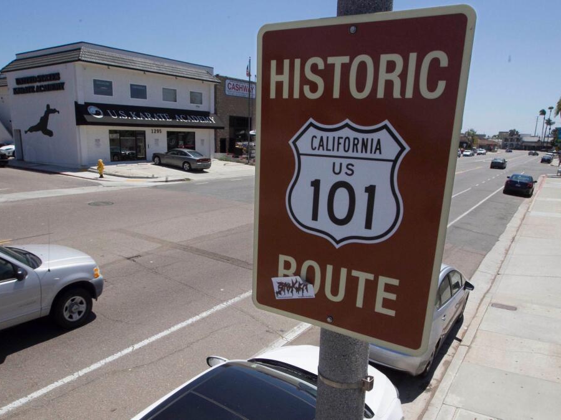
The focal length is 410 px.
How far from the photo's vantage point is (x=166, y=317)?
6.82 m

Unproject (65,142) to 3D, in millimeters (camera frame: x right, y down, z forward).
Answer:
(-15043, -4716, 27857)

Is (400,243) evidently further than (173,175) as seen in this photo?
No

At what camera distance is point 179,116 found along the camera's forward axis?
109ft

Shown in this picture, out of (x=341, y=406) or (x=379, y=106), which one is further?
(x=341, y=406)

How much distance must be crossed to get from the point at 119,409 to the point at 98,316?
262cm

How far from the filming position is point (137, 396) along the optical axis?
15.7 ft

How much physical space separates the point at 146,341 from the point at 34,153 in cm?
3035

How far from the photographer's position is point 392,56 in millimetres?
1353

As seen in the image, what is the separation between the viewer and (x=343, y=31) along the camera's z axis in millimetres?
1453

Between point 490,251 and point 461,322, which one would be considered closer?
point 461,322

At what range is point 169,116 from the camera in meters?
32.3

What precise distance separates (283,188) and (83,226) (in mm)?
12641

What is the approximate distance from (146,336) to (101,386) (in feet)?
4.08

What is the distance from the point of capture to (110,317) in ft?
22.2

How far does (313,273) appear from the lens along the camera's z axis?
5.30 ft

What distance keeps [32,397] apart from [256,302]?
4426 mm

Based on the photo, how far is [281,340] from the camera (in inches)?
251

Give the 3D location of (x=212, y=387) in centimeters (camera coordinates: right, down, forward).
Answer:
(-53, 140, 319)

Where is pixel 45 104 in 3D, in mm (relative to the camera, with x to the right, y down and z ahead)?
(-16906, -7569, 28503)

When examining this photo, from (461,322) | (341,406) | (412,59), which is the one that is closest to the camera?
(412,59)

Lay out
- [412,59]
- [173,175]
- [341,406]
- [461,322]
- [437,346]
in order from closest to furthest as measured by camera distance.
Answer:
[412,59] < [341,406] < [437,346] < [461,322] < [173,175]

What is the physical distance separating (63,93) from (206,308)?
25.8 metres
